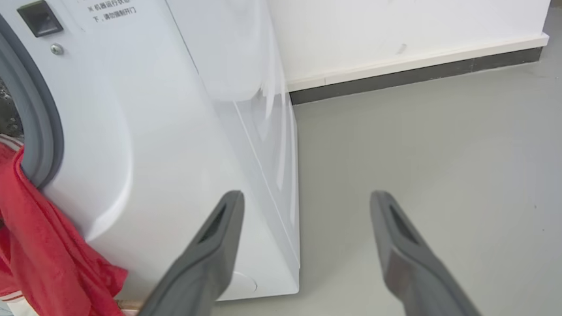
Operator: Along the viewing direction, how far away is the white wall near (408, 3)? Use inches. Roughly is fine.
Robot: 30
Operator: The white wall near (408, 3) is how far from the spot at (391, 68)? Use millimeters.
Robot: 159
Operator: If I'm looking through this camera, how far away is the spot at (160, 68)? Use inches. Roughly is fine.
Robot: 10
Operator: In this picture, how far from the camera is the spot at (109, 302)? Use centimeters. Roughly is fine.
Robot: 42
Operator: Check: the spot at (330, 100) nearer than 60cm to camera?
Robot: Nope
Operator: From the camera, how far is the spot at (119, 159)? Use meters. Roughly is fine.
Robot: 0.33
